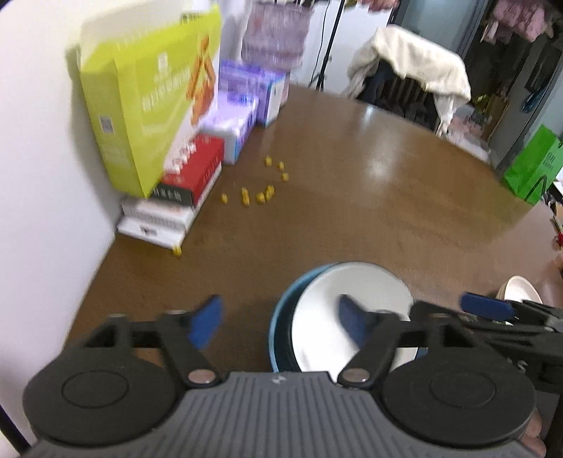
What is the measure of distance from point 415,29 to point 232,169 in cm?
212.0

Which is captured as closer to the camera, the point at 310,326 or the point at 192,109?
the point at 310,326

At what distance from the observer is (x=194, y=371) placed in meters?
0.061

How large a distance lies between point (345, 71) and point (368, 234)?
1.640m

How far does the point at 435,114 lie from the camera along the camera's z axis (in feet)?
4.029

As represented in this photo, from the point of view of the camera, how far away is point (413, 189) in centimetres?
47.2

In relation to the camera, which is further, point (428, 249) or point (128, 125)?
point (428, 249)

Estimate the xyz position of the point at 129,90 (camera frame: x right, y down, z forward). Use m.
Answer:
(-0.124, -0.119, 0.166)

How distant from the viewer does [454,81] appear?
103.4 centimetres

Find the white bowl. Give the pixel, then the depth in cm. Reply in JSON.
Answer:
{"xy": [345, 283], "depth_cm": 21.3}

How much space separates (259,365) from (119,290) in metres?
0.180

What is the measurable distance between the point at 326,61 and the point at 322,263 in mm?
1643

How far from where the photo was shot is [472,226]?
0.454 m

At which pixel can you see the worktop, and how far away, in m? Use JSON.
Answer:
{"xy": [352, 211], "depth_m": 0.397}

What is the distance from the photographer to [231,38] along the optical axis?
460mm

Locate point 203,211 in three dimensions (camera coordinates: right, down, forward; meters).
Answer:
(-0.105, -0.033, 0.347)

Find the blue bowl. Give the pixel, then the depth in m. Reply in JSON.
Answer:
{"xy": [281, 327], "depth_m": 0.202}

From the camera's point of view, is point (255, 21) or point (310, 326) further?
point (255, 21)

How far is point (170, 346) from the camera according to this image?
0.236ft

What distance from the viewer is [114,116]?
0.177 metres
